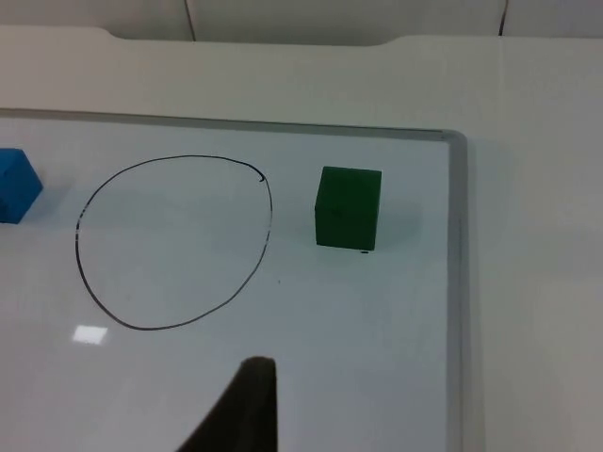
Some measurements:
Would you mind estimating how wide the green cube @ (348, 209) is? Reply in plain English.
The physical width of the green cube @ (348, 209) comes out to 0.050m.

